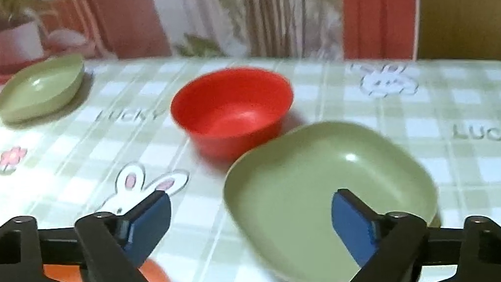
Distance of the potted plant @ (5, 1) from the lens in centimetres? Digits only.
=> 55.3
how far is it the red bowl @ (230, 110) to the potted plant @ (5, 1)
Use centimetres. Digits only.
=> 50.3
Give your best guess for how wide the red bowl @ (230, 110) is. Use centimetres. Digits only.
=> 11.0
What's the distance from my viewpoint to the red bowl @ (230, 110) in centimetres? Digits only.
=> 39.3
